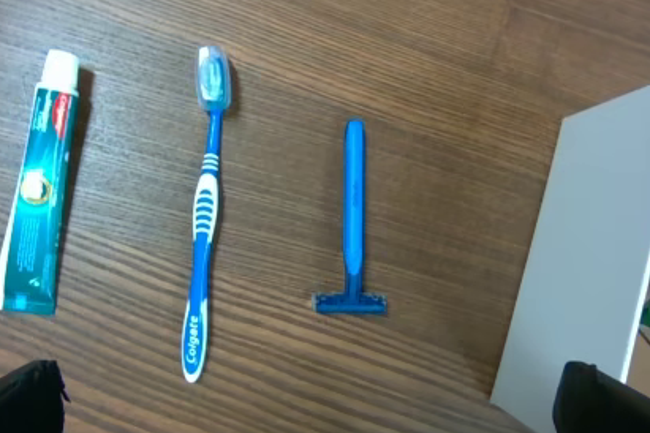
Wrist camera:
If the two vertical halves of the frame changed places, would the toothpaste tube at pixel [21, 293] be found to the right of the centre line?
yes
For someone looking through this camera's viewfinder, is the toothpaste tube on their right or left?
left
